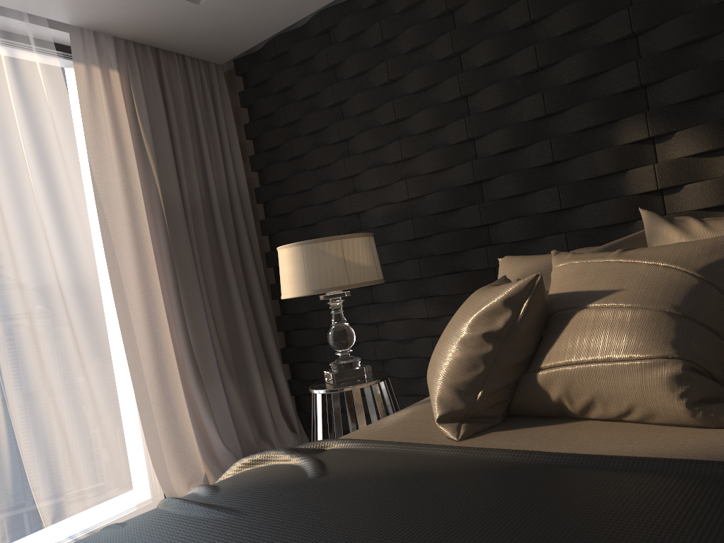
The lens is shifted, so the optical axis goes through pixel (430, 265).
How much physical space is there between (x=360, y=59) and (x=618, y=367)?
234 cm

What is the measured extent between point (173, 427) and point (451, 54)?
2.32 metres

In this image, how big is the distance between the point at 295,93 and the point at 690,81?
2.18m

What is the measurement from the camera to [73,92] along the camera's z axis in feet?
11.6

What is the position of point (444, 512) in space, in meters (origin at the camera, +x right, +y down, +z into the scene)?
(0.02, 0.42, 1.06)

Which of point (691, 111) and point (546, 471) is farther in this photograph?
point (691, 111)

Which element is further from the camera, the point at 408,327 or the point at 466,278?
the point at 408,327

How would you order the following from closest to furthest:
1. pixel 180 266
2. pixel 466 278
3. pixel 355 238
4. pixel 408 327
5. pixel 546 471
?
pixel 546 471
pixel 355 238
pixel 466 278
pixel 408 327
pixel 180 266

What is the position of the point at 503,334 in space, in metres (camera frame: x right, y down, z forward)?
(0.19, 0.18, 1.59)

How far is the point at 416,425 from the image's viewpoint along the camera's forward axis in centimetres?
174

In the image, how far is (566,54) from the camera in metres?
2.53

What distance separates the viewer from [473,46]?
9.18 ft

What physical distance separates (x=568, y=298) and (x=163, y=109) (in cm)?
273

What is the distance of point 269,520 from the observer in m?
1.17

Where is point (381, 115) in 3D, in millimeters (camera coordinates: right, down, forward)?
(-248, -762, 3164)

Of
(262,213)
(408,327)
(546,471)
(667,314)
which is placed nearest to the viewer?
(546,471)

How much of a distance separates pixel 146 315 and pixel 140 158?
0.82 m

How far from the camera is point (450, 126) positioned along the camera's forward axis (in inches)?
115

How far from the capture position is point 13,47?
9.29ft

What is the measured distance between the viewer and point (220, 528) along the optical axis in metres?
1.18

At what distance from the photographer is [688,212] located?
7.55ft

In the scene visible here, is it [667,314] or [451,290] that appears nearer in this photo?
[667,314]

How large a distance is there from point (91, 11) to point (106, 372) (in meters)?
1.73
